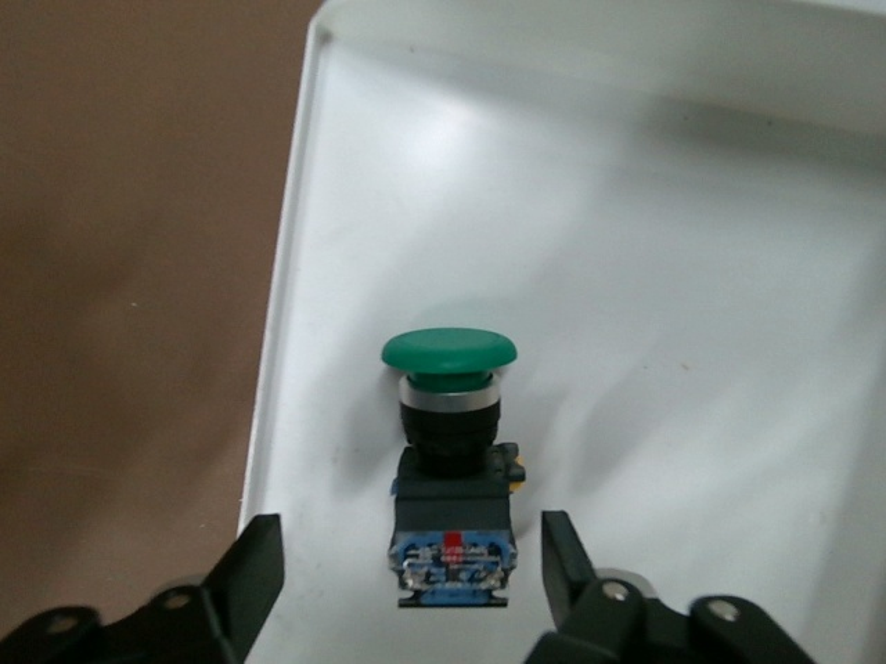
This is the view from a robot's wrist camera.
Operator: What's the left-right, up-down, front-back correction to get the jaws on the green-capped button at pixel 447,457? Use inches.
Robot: right 0.5 inches, up 0.6 inches, forward 0.7 inches
